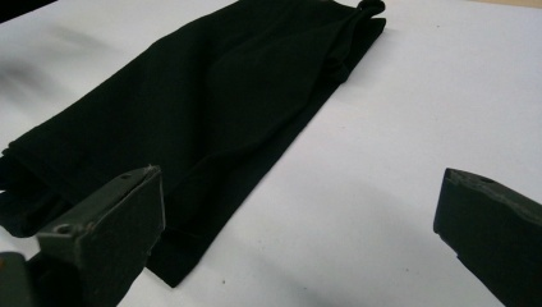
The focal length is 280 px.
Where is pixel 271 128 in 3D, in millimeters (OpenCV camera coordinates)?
(1, -19, 213)

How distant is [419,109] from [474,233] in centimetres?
15.5

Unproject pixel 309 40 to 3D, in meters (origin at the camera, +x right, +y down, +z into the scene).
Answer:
(0.034, -0.097, 0.237)

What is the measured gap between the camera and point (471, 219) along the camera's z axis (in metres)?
0.078

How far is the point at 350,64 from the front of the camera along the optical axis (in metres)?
0.257

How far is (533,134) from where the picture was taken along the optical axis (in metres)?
0.180

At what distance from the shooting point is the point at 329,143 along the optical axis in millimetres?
200

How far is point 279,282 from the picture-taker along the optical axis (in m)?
0.144

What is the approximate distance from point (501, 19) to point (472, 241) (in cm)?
30.6

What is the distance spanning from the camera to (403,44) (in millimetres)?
271

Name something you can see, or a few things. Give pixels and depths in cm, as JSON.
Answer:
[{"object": "cloth", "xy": [211, 109], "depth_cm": 23.7}]

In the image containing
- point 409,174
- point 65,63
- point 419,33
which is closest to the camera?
point 409,174

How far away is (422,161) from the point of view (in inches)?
7.06

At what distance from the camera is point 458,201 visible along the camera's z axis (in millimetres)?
82

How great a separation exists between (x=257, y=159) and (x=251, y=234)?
0.182ft

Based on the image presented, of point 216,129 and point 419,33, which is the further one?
point 419,33

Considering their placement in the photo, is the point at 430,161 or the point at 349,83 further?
the point at 349,83

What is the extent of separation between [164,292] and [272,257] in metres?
0.061
